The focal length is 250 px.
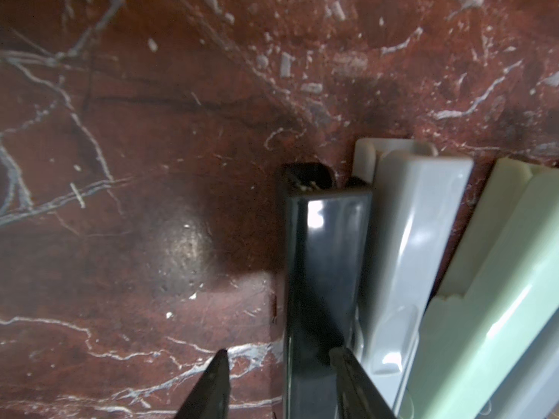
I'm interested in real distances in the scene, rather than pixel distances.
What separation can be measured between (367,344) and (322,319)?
0.03 m

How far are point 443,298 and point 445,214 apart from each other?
69 millimetres

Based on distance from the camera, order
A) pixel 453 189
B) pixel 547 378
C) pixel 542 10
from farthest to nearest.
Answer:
1. pixel 547 378
2. pixel 542 10
3. pixel 453 189

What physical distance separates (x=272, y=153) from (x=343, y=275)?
50mm

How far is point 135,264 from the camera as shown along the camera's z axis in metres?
0.11

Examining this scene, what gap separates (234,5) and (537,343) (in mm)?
178

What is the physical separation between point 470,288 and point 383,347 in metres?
0.05

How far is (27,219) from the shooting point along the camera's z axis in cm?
9.7

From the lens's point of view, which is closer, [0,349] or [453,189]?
[453,189]

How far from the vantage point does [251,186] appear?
0.10 metres

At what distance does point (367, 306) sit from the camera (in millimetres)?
94

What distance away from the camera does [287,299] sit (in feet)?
0.27

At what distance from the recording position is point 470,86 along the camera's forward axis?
0.330 ft

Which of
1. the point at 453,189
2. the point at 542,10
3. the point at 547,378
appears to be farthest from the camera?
the point at 547,378

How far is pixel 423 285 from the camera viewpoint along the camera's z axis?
8.5 centimetres

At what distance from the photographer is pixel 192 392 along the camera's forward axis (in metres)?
0.07

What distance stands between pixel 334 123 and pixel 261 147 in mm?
30

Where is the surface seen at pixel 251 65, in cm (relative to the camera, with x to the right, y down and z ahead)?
(-1.0, -4.7, 8.9)

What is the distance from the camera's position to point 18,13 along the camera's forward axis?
3.06 inches

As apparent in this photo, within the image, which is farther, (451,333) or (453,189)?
(451,333)

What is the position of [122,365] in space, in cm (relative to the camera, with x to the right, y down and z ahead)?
(-7.8, 7.3, 12.5)

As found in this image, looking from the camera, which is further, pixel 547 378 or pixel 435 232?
pixel 547 378

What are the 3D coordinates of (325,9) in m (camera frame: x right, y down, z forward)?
(0.016, -0.063, 0.086)
